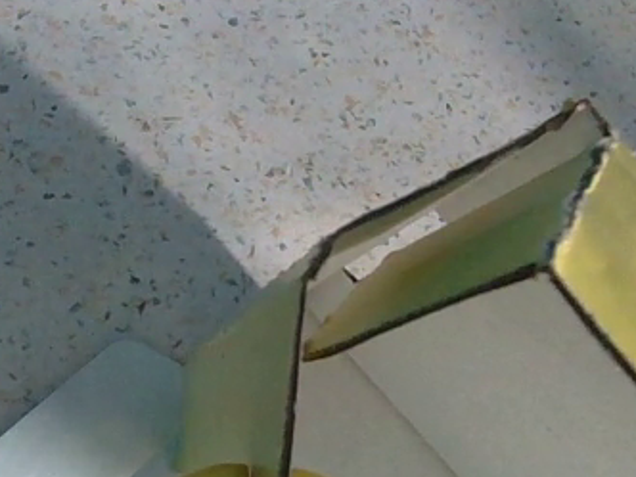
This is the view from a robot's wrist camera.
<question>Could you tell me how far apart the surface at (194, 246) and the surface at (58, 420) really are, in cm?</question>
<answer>6 cm</answer>
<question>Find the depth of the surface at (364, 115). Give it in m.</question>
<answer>0.24 m</answer>
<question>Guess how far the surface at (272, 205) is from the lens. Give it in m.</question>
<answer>0.22 m</answer>
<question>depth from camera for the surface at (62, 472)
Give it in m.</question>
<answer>0.17 m</answer>
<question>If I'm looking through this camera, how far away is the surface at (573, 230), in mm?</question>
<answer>61 mm</answer>
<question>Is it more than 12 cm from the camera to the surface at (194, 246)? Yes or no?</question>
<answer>Yes</answer>
